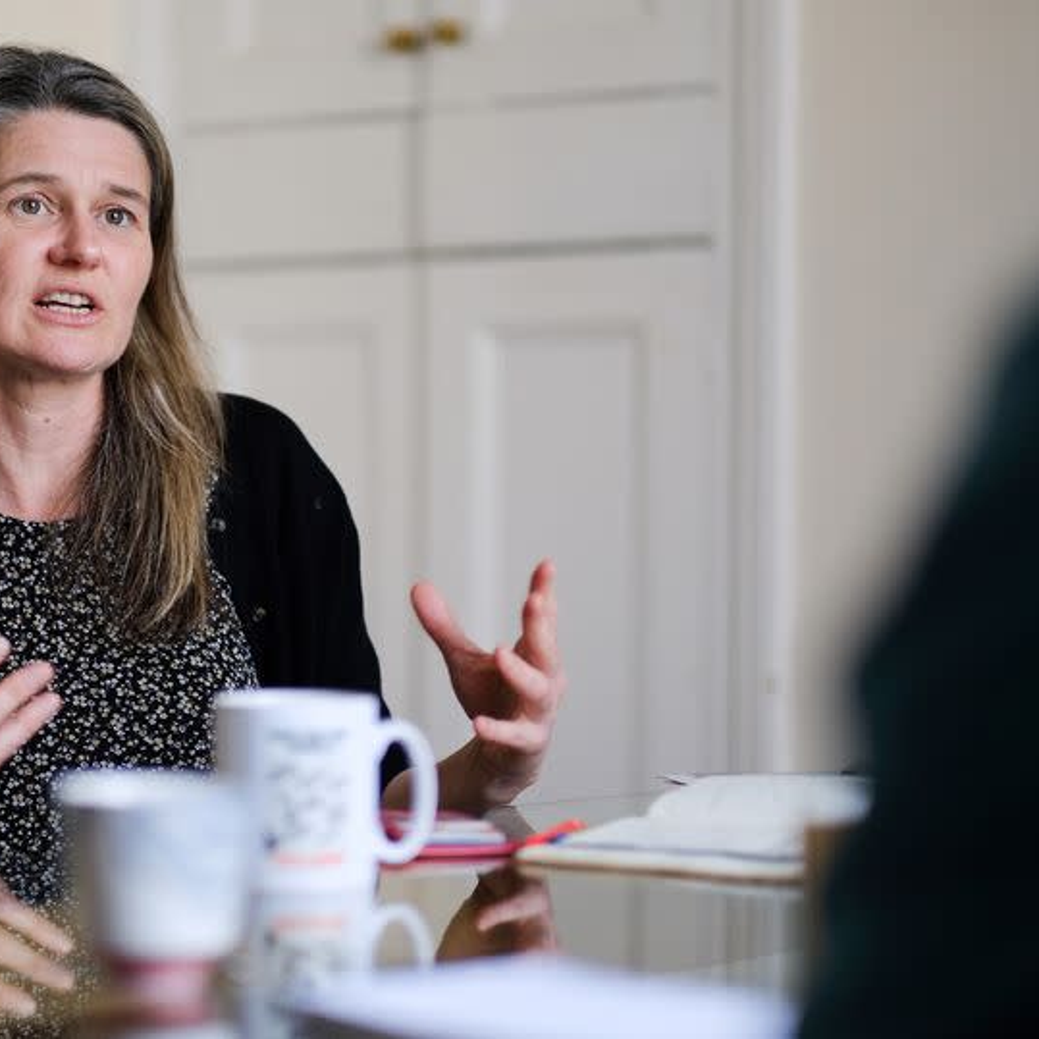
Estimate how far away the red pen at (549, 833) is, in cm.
324.8
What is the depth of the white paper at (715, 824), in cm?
320.2
